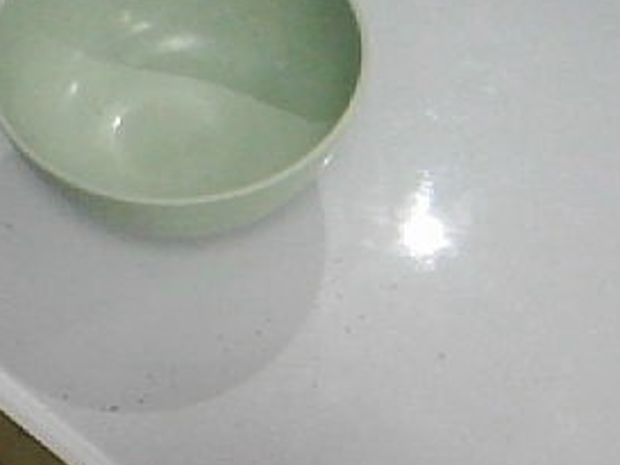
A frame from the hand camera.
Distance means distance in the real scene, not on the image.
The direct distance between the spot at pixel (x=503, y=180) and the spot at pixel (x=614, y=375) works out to 89 millimetres.
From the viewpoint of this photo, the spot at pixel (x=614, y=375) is 399 millimetres away.
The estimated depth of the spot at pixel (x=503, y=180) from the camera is 441 millimetres.
